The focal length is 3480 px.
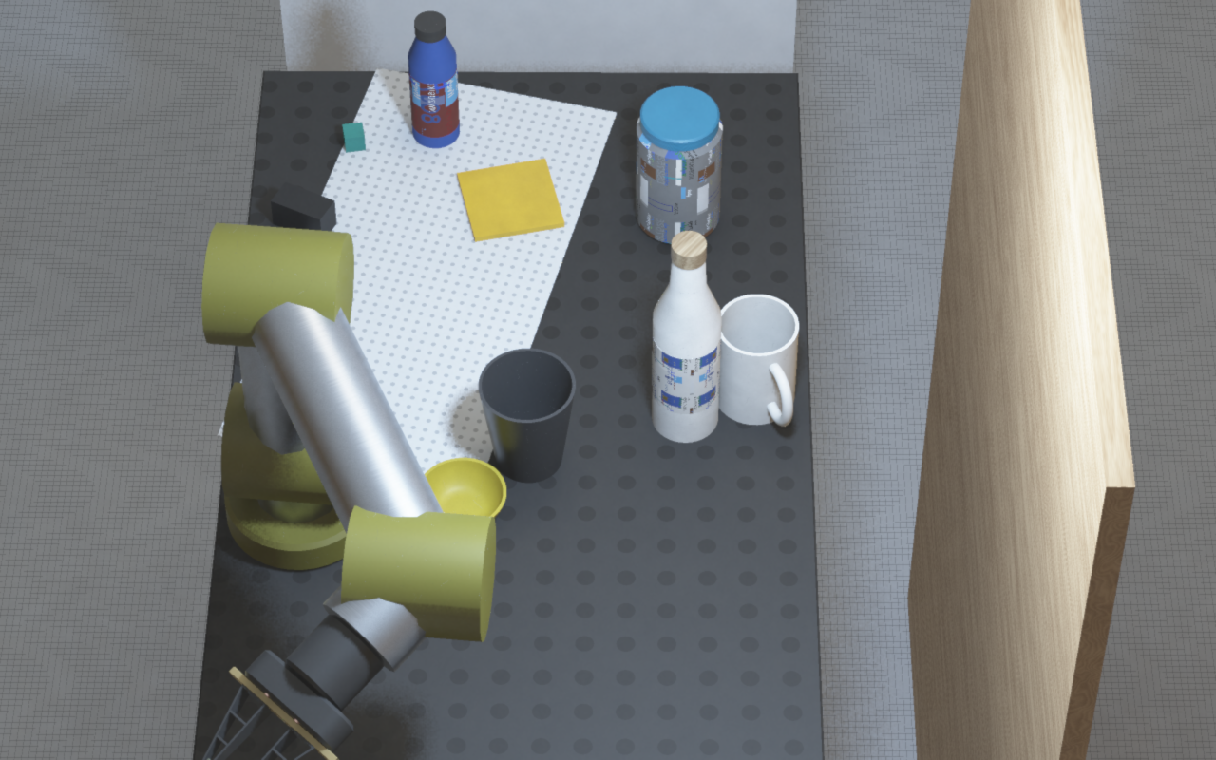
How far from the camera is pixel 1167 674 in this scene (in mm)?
4026

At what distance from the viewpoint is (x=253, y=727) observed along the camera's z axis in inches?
106.88

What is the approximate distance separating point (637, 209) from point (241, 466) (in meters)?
0.521

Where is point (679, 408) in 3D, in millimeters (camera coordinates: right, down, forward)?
(64, 26, 3085)

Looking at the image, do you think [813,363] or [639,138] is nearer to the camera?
[639,138]

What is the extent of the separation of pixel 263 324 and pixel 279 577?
0.999ft

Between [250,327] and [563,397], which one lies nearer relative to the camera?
[250,327]

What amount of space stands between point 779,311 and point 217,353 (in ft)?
4.565

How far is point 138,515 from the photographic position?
4180 millimetres

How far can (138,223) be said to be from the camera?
176.67 inches

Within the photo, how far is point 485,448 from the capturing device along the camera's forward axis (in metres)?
3.115

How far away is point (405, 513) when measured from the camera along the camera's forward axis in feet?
8.936

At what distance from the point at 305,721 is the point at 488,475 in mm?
442

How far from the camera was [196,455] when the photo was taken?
4239mm

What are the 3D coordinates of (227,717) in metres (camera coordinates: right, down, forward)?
(-0.296, 0.263, 2.713)

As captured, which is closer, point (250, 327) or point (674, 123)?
point (250, 327)

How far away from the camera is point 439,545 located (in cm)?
269.8
